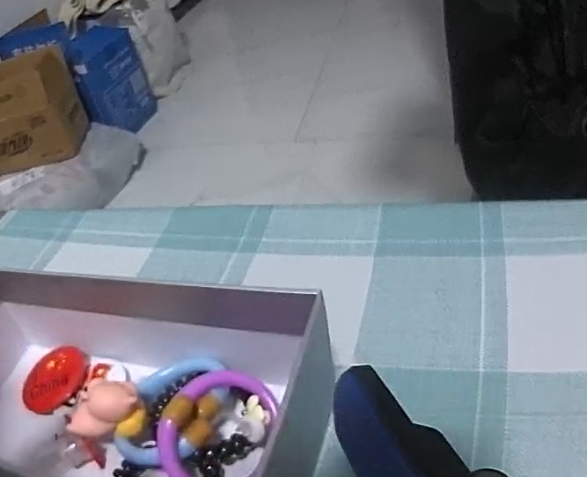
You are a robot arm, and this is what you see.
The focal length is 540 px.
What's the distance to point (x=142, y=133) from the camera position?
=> 142.2 cm
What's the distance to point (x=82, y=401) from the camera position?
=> 21.6 cm
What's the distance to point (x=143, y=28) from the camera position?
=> 142.3 cm
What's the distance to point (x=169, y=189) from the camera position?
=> 117.9 cm
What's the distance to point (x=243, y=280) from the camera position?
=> 30.5 cm
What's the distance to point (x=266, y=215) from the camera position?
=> 34.7 cm
